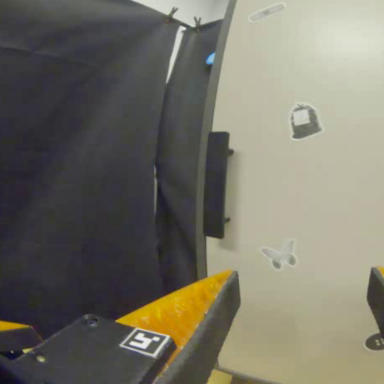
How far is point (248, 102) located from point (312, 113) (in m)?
0.095

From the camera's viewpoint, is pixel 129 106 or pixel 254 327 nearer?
pixel 254 327

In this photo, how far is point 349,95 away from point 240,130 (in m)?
0.153

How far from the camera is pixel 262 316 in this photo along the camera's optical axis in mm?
336

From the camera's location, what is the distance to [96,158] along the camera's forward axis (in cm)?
94.9

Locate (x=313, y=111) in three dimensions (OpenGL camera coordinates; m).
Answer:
(0.142, 0.112, -0.283)

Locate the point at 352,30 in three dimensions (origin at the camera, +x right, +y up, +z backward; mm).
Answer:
(189, 245, -242)

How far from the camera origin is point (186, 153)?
3.719 feet

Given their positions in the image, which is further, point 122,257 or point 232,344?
point 122,257

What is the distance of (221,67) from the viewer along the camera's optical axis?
0.375m

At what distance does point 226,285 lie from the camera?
137 millimetres

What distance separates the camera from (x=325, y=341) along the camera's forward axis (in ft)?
0.915

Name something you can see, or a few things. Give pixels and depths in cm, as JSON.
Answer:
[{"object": "door", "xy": [344, 180], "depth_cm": 26.1}]

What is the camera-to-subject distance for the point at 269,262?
1.064 feet

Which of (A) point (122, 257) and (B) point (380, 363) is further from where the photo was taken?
(A) point (122, 257)

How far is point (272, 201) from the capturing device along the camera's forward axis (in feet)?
1.045

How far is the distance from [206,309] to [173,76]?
128.1 centimetres

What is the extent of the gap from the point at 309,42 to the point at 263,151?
186 mm
